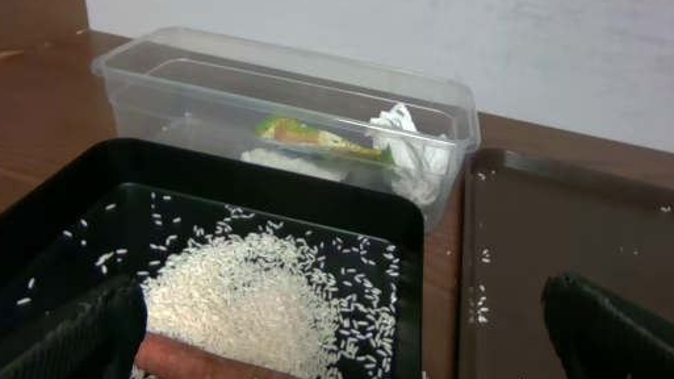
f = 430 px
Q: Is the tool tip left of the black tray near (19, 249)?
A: nope
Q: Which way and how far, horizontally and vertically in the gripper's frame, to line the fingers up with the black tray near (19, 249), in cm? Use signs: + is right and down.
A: (-21.2, 11.1)
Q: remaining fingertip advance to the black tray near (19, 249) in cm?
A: 14.8
